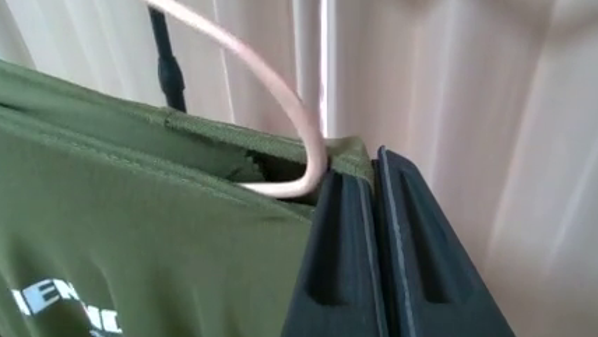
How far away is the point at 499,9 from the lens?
49.2 cm

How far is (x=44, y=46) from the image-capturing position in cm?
104.9

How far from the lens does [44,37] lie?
1030 mm

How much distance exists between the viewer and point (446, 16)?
1.725 ft

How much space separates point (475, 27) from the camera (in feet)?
1.69

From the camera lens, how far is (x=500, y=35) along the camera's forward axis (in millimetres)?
506

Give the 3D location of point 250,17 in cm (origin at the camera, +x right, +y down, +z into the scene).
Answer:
(-6.8, -21.9, 67.2)

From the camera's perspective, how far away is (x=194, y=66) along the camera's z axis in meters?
0.87

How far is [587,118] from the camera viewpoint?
50.2 centimetres

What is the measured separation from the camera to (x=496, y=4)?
0.49 m

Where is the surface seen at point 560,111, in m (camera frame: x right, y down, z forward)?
(0.313, -0.069, 0.514)

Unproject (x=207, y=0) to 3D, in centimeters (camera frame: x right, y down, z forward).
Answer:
(-13.5, -25.1, 69.9)
